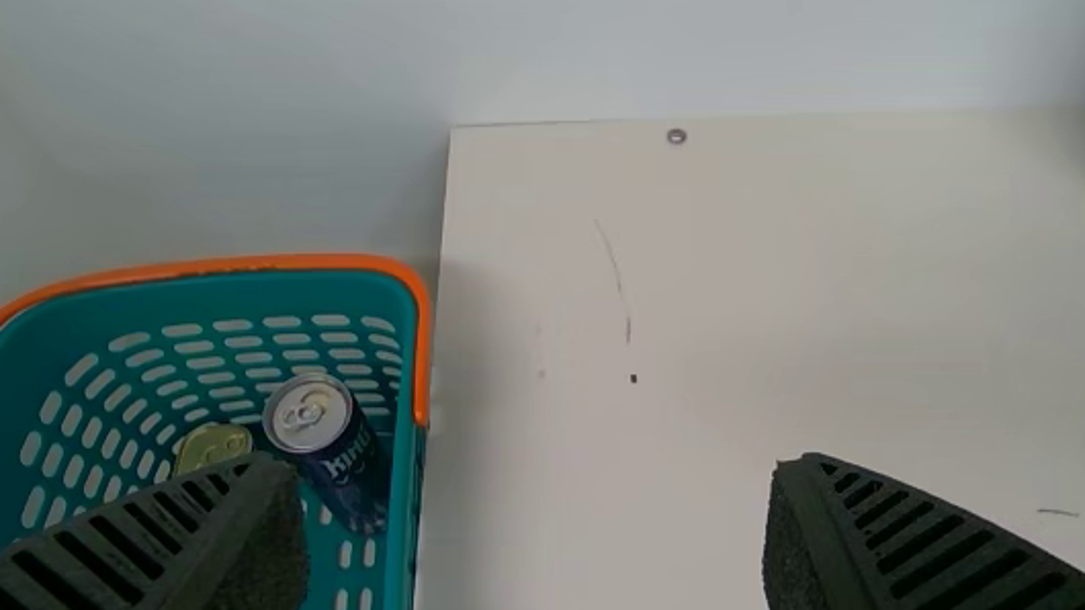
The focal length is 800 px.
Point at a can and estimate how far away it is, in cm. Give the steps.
Position in the image: (209, 445)
Opposite edges: (179, 454), (247, 432)
Size in the image = √((247 − 179)² + (454 − 432)²) = 71 px
Real size ≈ 5.4 cm
Depth = focal length × real size ÷ size in the image = 800 × 5.4 ÷ 71 = 60.8 cm
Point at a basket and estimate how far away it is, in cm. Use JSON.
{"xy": [78, 389], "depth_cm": 52.2}
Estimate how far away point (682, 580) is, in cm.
44.5
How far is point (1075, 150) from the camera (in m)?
0.579
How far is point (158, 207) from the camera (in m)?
0.673
